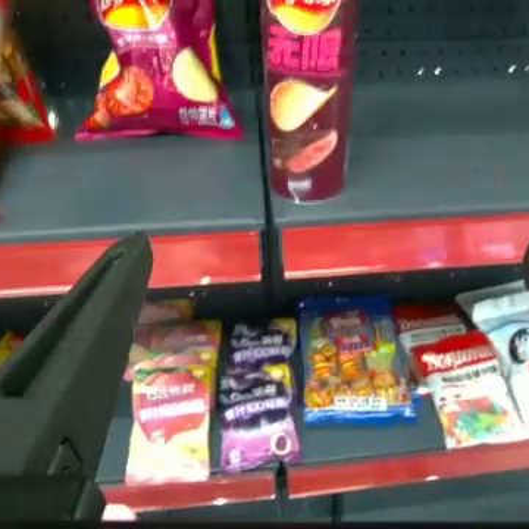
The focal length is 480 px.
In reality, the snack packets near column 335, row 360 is 0.161 m wide.
